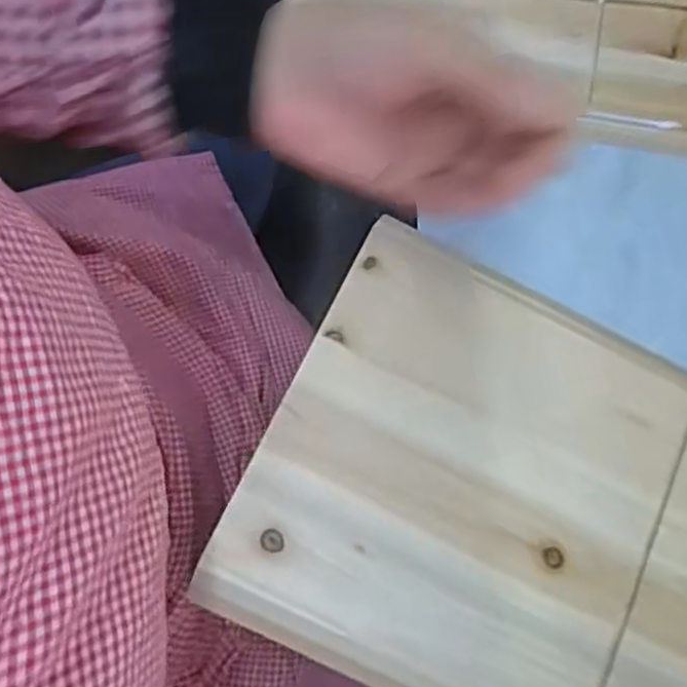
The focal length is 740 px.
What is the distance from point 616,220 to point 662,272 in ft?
0.14

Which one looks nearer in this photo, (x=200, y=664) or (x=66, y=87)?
(x=66, y=87)

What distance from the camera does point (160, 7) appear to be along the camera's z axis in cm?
27.4

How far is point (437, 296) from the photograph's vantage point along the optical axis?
41.8 cm

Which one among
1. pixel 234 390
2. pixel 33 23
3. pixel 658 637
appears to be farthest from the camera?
pixel 234 390

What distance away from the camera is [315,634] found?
384mm

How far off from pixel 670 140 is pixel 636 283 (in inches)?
3.68

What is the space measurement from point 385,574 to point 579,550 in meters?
0.10

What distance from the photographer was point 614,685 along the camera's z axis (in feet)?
1.25

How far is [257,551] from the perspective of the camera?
0.39m

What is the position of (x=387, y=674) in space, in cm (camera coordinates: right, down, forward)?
(2.2, 16.2, 38.6)

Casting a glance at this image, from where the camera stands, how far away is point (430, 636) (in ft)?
1.26

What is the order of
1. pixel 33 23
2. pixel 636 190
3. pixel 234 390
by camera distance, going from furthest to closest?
pixel 234 390, pixel 636 190, pixel 33 23

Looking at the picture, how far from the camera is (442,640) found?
0.38m

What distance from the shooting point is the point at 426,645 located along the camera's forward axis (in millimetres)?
382

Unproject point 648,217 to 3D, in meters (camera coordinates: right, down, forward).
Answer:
(0.190, -0.079, 0.454)

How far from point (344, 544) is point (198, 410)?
0.14 meters

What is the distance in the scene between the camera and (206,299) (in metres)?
0.54

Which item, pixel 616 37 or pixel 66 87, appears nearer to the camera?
pixel 66 87

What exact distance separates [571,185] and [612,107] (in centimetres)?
5.5

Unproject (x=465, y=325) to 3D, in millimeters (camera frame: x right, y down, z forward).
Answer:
(68, -11, 413)

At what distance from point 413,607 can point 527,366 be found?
0.446 feet
